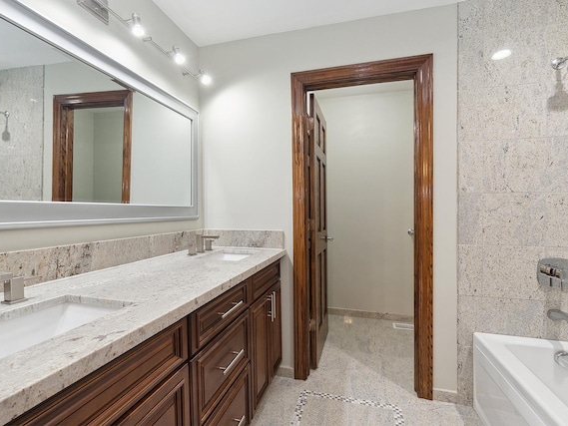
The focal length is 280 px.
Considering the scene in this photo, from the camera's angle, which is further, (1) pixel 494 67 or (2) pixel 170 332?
(1) pixel 494 67

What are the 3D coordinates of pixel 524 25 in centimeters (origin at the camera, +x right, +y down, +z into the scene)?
(137, -107, 164)

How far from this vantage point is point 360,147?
3.07 m

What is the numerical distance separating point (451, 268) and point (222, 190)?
1.65m

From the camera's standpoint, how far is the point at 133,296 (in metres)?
0.96

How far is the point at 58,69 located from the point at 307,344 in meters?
2.09

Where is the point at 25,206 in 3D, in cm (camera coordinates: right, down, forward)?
(-97, -3, 104)

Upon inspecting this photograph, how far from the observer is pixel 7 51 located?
0.99 meters

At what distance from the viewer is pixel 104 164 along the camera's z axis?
4.54ft

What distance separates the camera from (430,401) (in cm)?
177

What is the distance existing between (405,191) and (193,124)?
2.17 metres

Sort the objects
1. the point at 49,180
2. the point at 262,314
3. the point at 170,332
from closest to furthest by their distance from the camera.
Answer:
the point at 170,332
the point at 49,180
the point at 262,314

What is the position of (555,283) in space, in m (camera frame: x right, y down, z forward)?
(1.47, 0.38, 1.56)

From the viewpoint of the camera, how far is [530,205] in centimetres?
164

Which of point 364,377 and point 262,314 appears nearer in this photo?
point 262,314

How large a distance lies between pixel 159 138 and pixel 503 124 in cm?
207

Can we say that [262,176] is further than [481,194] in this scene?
Yes

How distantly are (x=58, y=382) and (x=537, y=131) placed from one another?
2288mm

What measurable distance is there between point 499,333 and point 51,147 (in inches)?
97.9

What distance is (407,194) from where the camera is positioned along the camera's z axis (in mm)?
2950

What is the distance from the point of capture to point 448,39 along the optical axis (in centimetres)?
174

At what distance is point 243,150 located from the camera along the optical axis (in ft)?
6.91

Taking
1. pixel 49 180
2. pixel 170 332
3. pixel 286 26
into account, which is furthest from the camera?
pixel 286 26
